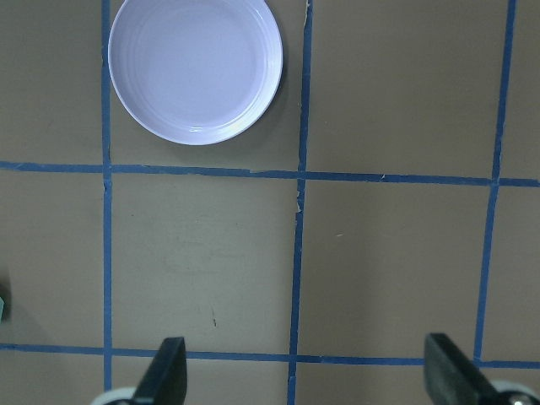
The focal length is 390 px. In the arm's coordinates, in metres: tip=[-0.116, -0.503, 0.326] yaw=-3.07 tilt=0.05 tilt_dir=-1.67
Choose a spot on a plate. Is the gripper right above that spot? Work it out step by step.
Plate: at (196, 65)
Spot straight below the gripper: (282, 233)
Error right in the image ≈ -0.100 m
Error up in the image ≈ 0.209 m
Image right, in the arm's axes = (cos(yaw), sin(yaw)) = (cos(-3.07), sin(-3.07)) = (-0.997, -0.072)
Image up, in the arm's axes = (-sin(yaw), cos(yaw)) = (0.072, -0.997)
Move = error right × image right + error up × image up = -0.100 × (-0.997, -0.072) + 0.209 × (0.072, -0.997) = (0.115, -0.201) m
Goal = tip + move = (-0.116, -0.503) + (0.115, -0.201) = (-0.001, -0.704) m
Distance to move = √(0.115² + (-0.201)²) = 0.232 m
Lined up (within 0.02 m)? 0.232 ≥ 0.02, so no
